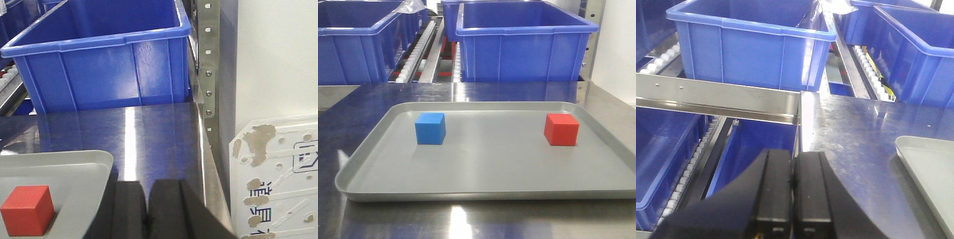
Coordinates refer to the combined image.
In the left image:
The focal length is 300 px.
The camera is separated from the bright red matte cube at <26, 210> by 0.30 m.
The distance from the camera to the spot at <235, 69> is 0.79 m.
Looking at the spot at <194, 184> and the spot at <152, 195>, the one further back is the spot at <194, 184>.
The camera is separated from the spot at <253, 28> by 0.76 m.
